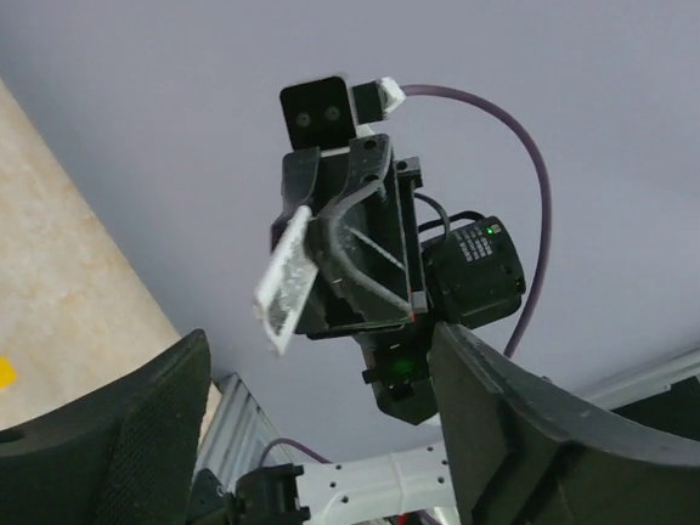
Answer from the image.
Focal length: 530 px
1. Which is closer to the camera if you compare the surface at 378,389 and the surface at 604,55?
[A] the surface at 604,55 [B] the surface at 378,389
B
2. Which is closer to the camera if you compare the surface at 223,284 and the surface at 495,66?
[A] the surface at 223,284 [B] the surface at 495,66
B
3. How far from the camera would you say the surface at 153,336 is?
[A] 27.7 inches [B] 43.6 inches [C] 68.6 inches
A
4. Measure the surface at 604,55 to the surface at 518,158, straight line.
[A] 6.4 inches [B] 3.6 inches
A
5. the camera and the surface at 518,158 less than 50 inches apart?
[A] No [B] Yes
B
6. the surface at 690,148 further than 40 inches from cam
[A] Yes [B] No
B
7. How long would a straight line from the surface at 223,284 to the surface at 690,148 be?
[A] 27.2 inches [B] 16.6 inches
A
